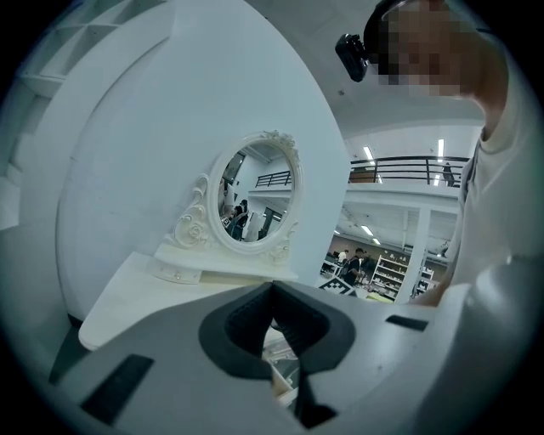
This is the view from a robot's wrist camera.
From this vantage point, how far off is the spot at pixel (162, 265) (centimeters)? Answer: Approximately 35.3 centimeters.
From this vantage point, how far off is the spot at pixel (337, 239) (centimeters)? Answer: Approximately 530.5 centimeters.
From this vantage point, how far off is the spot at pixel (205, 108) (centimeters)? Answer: Approximately 46.5 centimeters.
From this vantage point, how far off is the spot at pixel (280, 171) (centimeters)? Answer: Approximately 75.9 centimeters.
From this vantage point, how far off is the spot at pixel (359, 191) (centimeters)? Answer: Approximately 276.8 centimeters.
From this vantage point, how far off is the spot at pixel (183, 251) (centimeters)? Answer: Approximately 47.0 centimeters.
